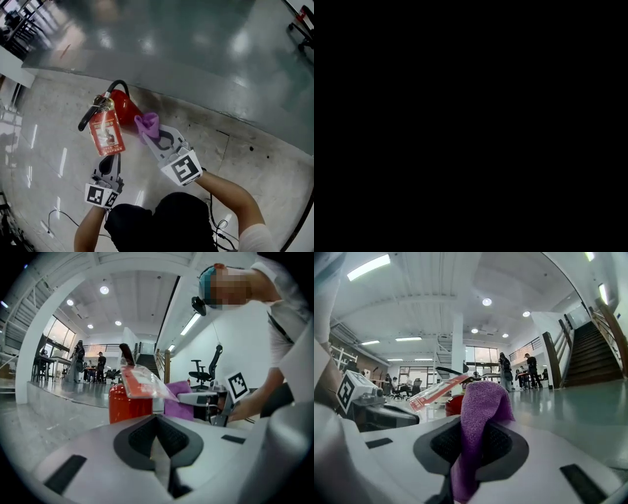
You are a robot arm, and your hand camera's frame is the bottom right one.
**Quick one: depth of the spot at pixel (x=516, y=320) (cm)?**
Looking through the camera, the spot at pixel (x=516, y=320) is about 535.0 centimetres away.

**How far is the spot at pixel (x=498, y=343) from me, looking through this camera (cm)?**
The spot at pixel (x=498, y=343) lies at roughly 826.1 centimetres from the camera.

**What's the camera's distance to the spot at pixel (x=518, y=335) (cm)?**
The spot at pixel (x=518, y=335) sits 683.8 centimetres from the camera.

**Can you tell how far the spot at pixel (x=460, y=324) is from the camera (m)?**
The spot at pixel (x=460, y=324) appears at a camera distance of 2.159 metres.

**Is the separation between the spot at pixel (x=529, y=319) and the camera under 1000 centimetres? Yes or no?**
yes

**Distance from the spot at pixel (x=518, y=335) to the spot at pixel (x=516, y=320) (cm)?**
The spot at pixel (x=516, y=320) and the spot at pixel (x=518, y=335) are 183.6 centimetres apart.

